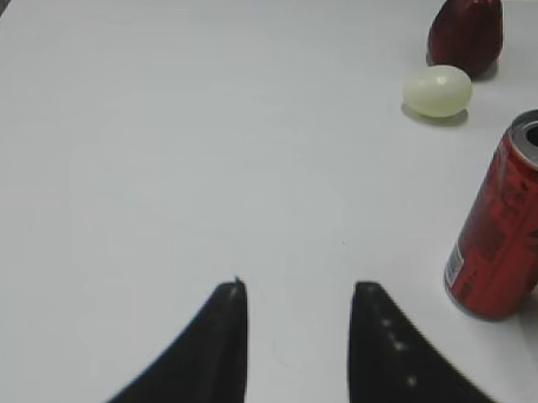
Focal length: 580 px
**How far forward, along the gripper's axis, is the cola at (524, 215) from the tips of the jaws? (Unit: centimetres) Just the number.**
17.4

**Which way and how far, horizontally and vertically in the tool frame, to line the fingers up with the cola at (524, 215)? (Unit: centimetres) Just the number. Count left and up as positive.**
[-11.9, -5.4]

